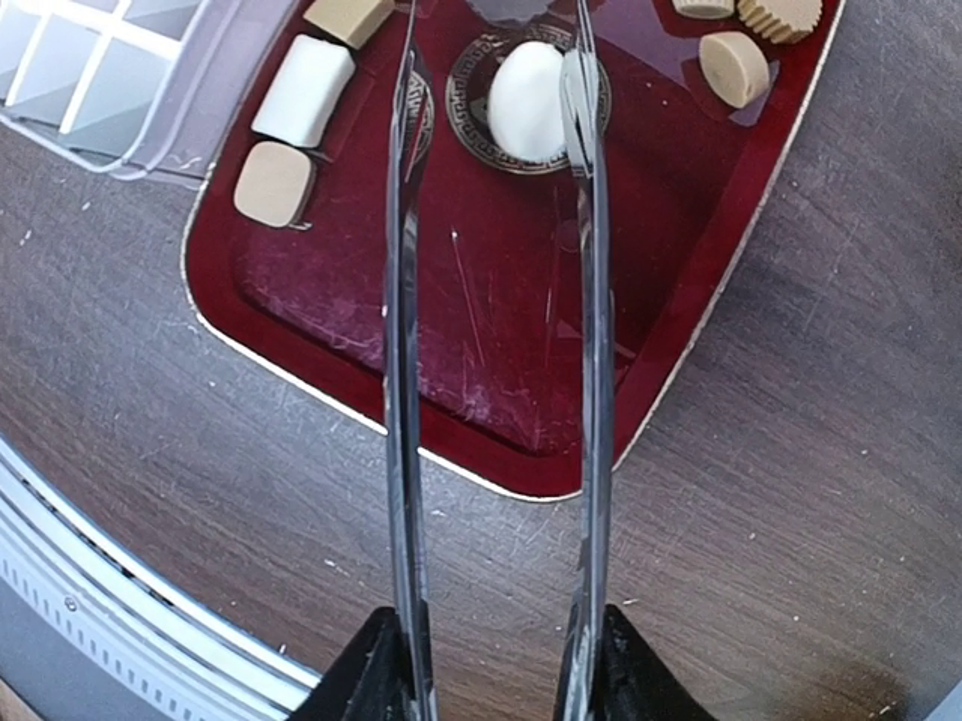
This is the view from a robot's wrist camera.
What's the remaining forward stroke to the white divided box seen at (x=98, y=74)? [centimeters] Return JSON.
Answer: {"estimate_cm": 7.9}
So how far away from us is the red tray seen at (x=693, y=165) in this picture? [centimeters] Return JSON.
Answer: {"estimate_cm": 15.5}
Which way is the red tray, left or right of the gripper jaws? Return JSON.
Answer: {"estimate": "right"}
